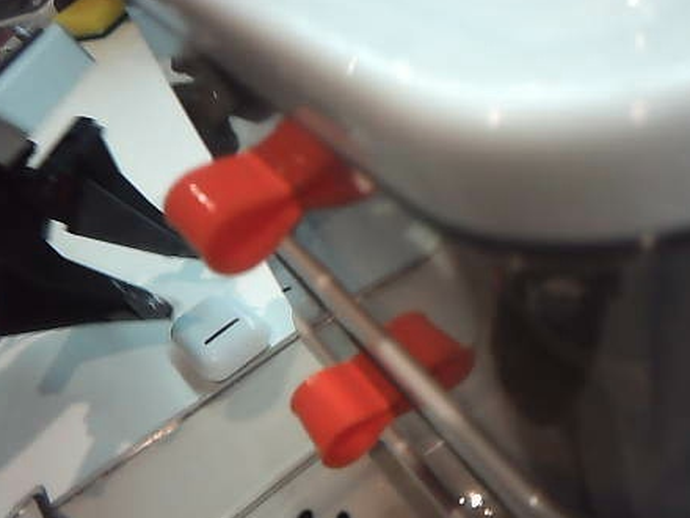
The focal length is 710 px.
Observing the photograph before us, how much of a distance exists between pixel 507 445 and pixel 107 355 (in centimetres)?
39.5

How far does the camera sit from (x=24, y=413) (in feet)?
1.39

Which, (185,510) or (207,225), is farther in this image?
(185,510)

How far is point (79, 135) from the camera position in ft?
1.26

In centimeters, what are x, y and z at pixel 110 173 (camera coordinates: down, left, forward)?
(-4.5, 12.4, 39.0)

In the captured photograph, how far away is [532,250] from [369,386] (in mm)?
75

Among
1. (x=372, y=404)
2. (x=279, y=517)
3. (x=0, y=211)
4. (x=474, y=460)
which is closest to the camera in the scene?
(x=474, y=460)

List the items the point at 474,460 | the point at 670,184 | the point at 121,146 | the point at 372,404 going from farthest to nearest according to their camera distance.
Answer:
the point at 121,146, the point at 372,404, the point at 474,460, the point at 670,184

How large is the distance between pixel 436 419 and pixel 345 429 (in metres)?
0.03

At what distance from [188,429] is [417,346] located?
0.30m

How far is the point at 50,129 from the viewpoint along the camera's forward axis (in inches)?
29.10

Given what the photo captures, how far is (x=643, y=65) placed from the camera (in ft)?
0.14

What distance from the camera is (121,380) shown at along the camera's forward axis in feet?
1.38

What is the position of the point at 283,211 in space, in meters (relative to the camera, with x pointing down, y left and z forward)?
(-0.006, 0.008, 0.097)

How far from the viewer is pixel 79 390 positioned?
0.42 m

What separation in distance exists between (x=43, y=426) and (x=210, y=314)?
11.3 centimetres

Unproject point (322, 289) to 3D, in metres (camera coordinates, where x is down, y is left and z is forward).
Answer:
(0.005, 0.004, 0.116)

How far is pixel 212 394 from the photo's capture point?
1.249 feet

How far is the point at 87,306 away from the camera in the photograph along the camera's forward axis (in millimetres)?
372

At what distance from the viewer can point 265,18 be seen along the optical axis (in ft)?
0.22

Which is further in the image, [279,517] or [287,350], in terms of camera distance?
[287,350]

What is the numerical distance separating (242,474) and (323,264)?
249 millimetres

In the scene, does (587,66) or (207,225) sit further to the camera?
(207,225)
